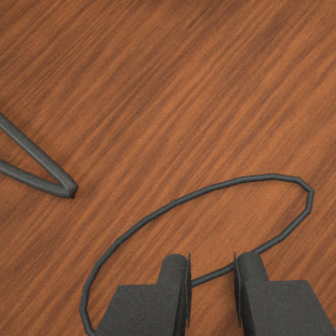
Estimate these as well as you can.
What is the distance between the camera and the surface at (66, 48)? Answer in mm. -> 190 millimeters
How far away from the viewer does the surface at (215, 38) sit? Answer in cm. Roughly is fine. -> 17 centimeters
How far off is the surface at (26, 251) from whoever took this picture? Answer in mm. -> 163 millimeters
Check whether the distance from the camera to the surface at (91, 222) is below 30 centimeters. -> yes
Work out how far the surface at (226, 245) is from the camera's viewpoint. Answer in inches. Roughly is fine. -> 5 inches
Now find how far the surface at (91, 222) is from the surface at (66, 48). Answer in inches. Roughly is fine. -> 4 inches
